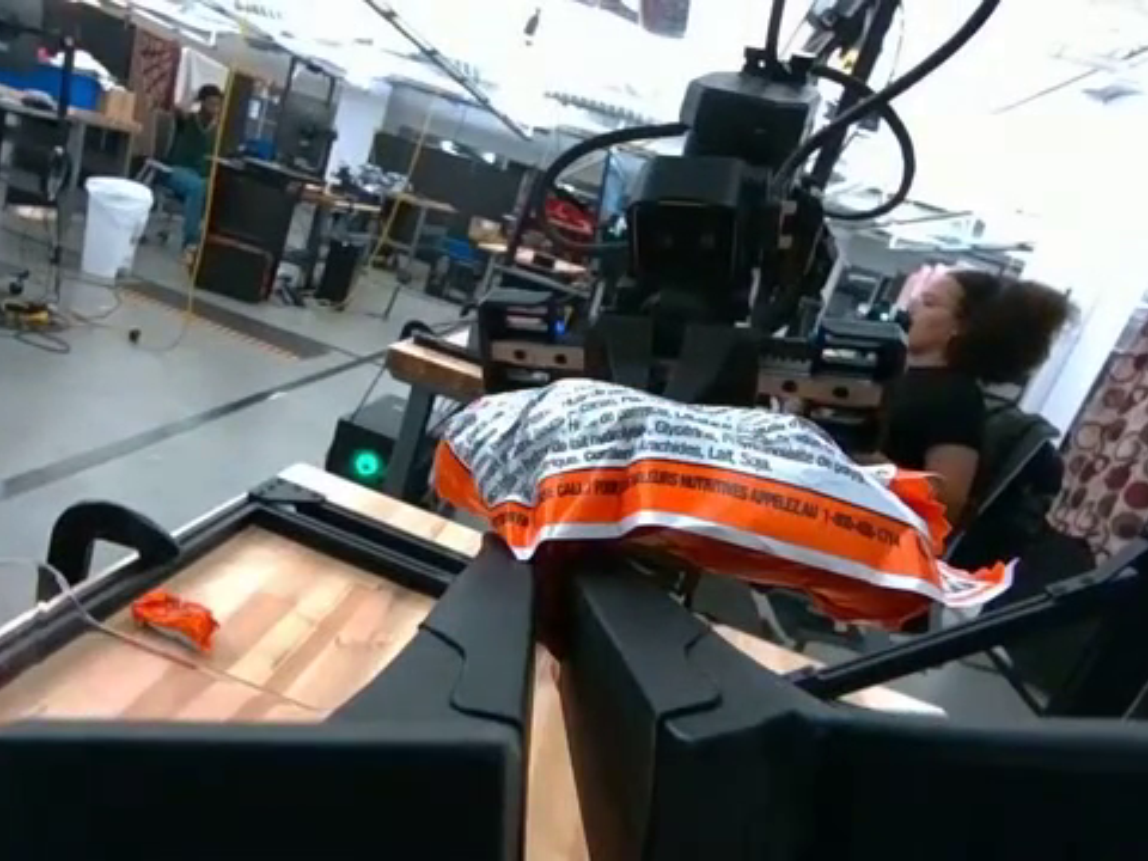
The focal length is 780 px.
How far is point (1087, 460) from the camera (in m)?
3.229
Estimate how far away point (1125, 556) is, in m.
0.591
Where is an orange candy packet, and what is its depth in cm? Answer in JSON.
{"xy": [173, 618], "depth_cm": 55.4}
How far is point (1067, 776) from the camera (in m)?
0.036
